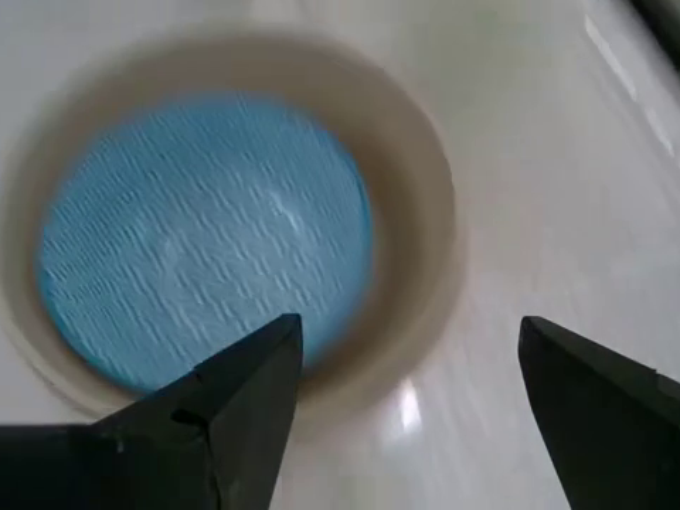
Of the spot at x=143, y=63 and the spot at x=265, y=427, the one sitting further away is the spot at x=143, y=63.
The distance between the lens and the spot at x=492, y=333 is 0.287m.
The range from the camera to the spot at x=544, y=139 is 0.371m.
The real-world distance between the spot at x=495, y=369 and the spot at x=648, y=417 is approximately 0.226m.
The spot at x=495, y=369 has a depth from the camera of 0.276m.
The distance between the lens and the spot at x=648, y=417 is 0.061m.
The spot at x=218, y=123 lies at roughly 0.216m from the camera.
